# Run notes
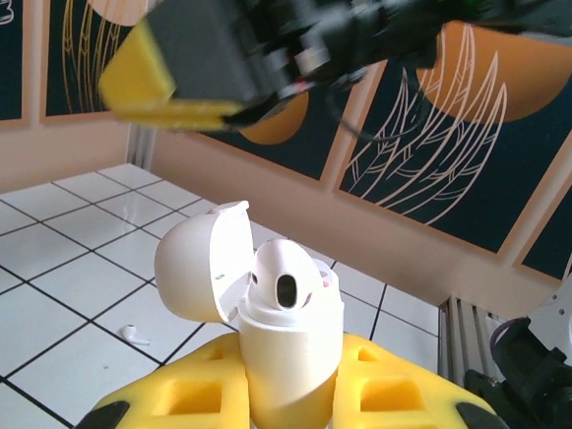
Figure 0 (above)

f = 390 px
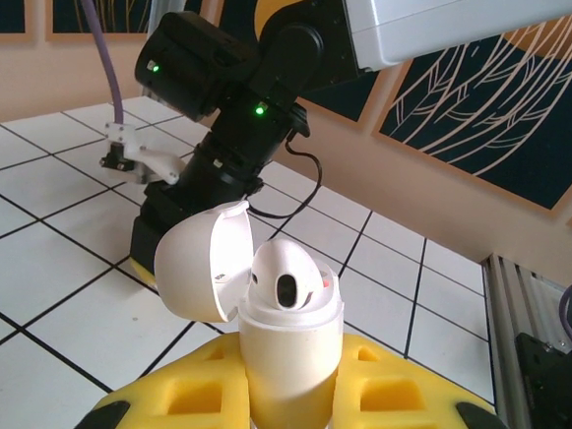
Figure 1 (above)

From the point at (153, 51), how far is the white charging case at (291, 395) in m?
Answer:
~0.284 m
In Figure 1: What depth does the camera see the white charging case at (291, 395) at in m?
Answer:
~0.071 m
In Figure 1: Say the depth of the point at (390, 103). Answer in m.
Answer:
~0.667 m
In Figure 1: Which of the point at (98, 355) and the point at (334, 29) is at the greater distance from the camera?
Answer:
The point at (98, 355)
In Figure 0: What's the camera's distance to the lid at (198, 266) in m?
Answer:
~0.072 m
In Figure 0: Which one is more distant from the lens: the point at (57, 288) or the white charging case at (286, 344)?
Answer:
The point at (57, 288)
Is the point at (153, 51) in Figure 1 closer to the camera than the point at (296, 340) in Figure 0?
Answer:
No
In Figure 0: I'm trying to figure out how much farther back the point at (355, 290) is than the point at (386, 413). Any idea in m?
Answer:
~0.600 m
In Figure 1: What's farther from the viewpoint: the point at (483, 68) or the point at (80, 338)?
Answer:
The point at (483, 68)
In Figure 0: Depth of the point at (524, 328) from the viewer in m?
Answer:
~0.415 m
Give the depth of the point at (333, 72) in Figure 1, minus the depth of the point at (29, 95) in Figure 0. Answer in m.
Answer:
-0.329 m
